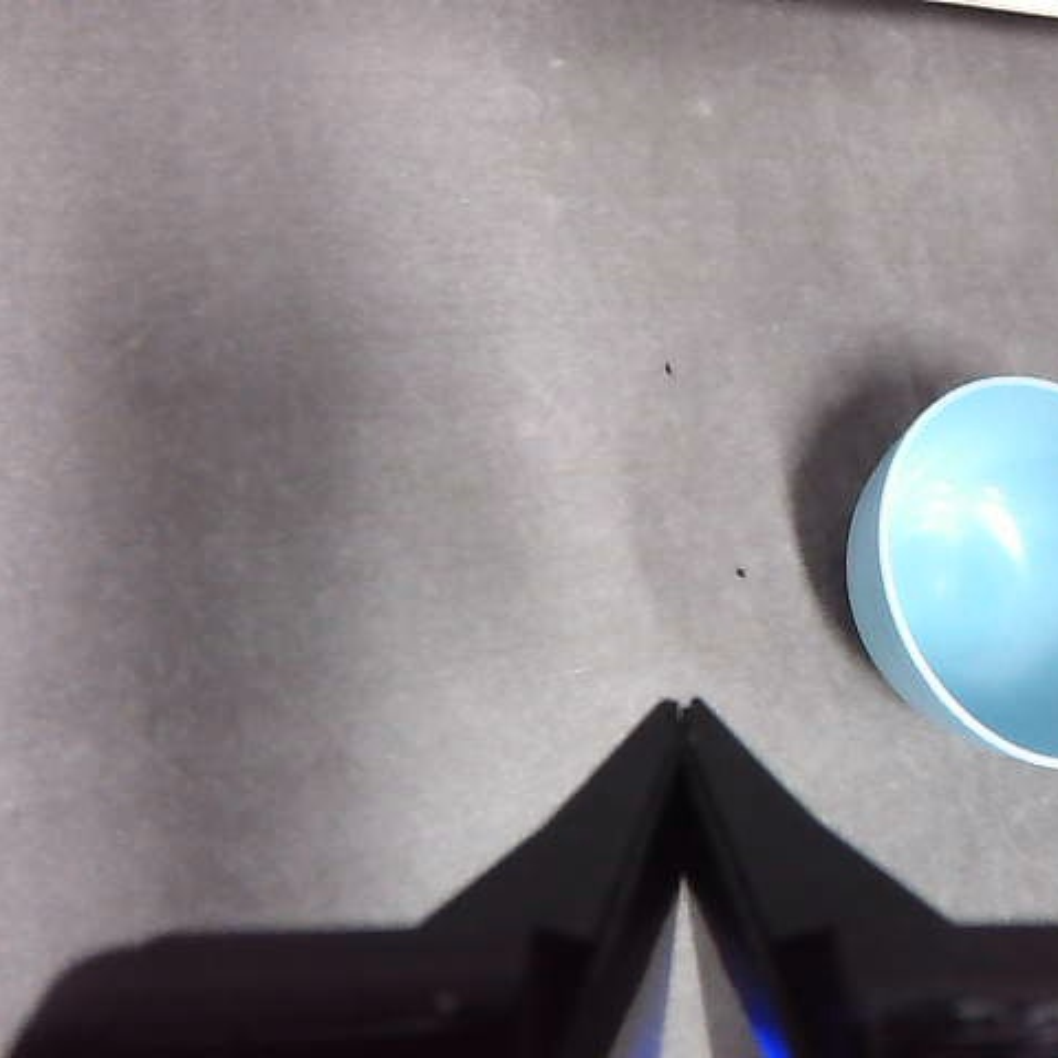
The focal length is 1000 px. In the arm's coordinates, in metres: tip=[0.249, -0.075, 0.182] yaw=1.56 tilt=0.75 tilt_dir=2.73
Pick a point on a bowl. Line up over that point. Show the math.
Bowl: pixel (1028, 578)
Spot straight below the gripper: (476, 826)
Error right in the image ≈ 0.187 m
Error up in the image ≈ 0.085 m
Image right, in the arm's axes = (cos(yaw), sin(yaw)) = (cos(1.56), sin(1.56)) = (0.011, 1.000)
Image up, in the arm's axes = (-sin(yaw), cos(yaw)) = (-1.000, 0.011)
Move = error right × image right + error up × image up = 0.187 × (0.011, 1.000) + 0.085 × (-1.000, 0.011) = (-0.083, 0.188) m
New position = tip + move = (0.249, -0.075) + (-0.083, 0.188) = (0.166, 0.113) m
Length of the move = √((-0.083)² + 0.188²) = 0.206 m
Already lined up (within 0.02 m)? 0.206 ≥ 0.02, so no
